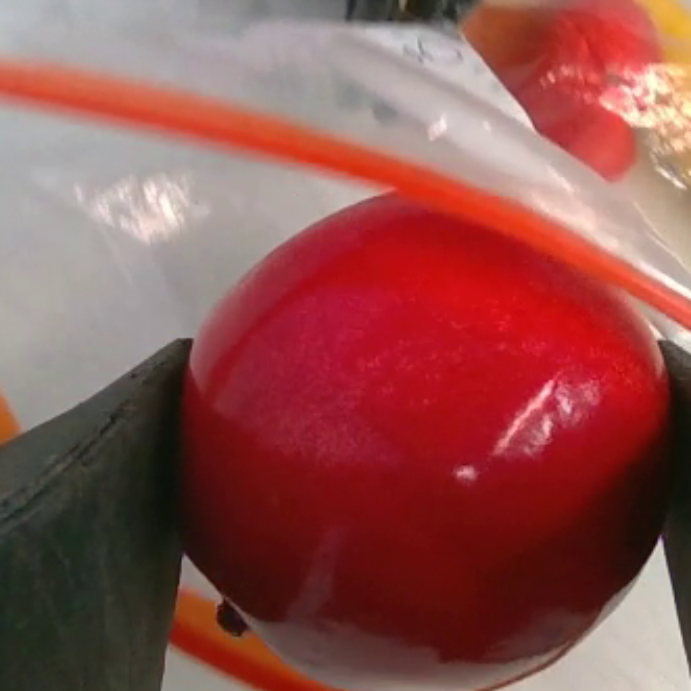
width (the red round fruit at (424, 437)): 0.070 metres
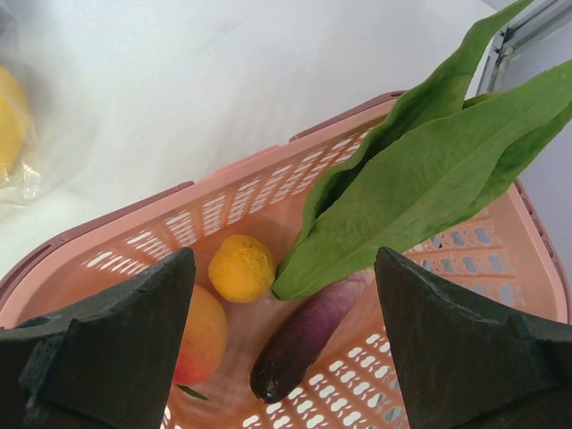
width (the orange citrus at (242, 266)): 0.054 metres
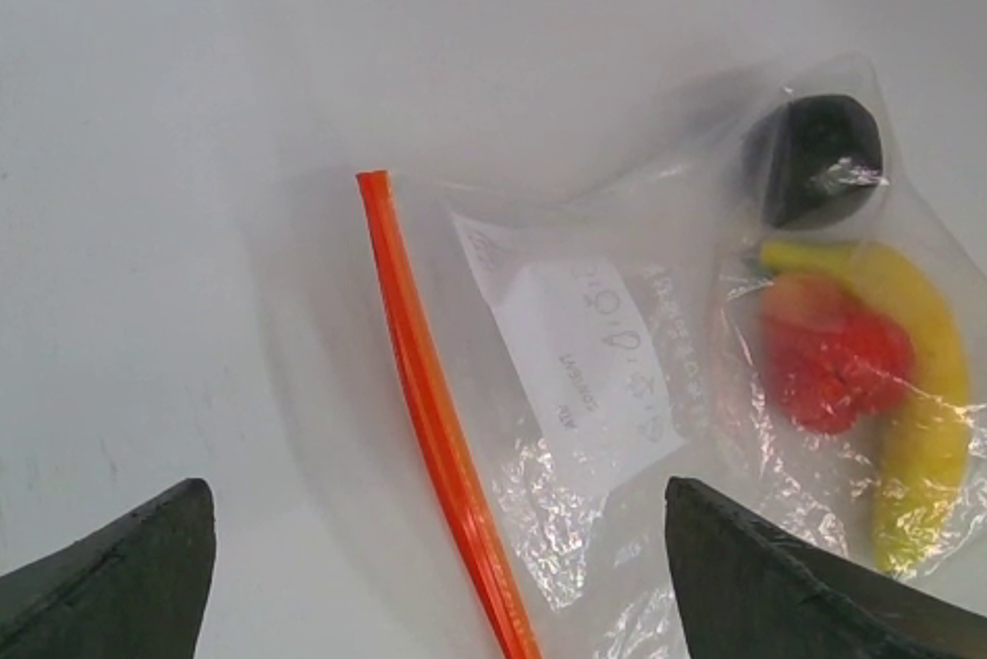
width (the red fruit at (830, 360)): 0.069 metres
